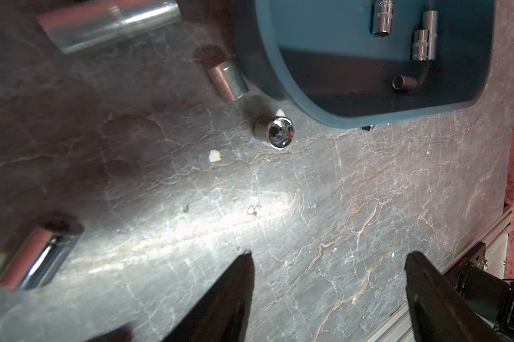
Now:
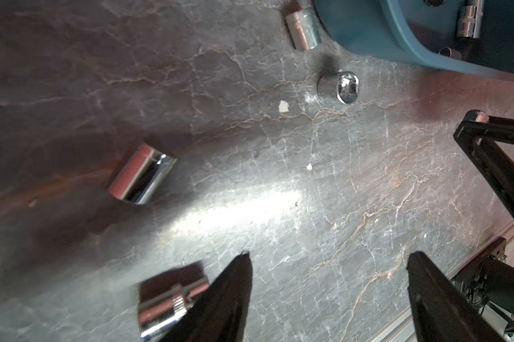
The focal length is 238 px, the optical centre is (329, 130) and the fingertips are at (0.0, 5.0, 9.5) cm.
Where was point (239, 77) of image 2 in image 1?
[158, 135]
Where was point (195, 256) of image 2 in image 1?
[121, 320]
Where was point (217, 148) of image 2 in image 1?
[138, 209]
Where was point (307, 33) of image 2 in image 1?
[231, 85]
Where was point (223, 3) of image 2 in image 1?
[133, 65]
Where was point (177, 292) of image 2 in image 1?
out of view
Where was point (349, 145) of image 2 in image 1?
[296, 181]
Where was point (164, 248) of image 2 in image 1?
[83, 318]
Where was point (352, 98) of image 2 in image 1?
[286, 142]
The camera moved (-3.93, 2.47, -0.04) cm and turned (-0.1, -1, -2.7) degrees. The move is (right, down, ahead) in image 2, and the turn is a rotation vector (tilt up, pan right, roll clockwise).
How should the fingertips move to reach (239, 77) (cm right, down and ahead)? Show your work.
Match in image 1: (158, 135)
Lens distortion: small
With the camera's turn undone = (158, 135) rotated by (0.1, 1, 2.7) degrees = (164, 127)
Disparity in x = 164 − 239 = -75 px
Pixels from centre = 164 − 329 = -165 px
Depth = (focal length × move right − pixels from centre × move ahead) ÷ disparity = (238 × (-3.93) − (-165) × (-0.04)) ÷ (-75) = (-935.34 − 6.6) ÷ (-75) = -941.94 ÷ (-75) = 12.6 cm
Right of the camera ≈ -4.8 cm
Down from the camera ≈ -2.6 cm
From the fingertips = (right, down, depth) − fingertips = (-4.8, -2.6, 12.6) − (0.0, 5.0, 9.5) = (-4.8, -7.6, 3.1) cm
Is that point where the fingertips would close? no
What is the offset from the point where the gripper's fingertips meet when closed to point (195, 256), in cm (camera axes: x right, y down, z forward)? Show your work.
Match in image 1: (121, 320)
Lens distortion: small
With the camera's turn undone = (121, 320) rotated by (0.1, 1, 2.7) degrees = (120, 307)
Disparity in x = 120 − 195 = -75 px
Pixels from centre = 120 − 329 = -209 px
Depth = (focal length × move right − pixels from centre × move ahead) ÷ disparity = (238 × (-3.93) − (-209) × (-0.04)) ÷ (-75) = (-935.34 − 8.36) ÷ (-75) = -943.7 ÷ (-75) = 12.6 cm
Right of the camera ≈ -7.1 cm
Down from the camera ≈ 6.3 cm
From the fingertips = (right, down, depth) − fingertips = (-7.1, 6.3, 12.6) − (0.0, 5.0, 9.5) = (-7.1, 1.3, 3.1) cm
Is that point where the fingertips would close? no
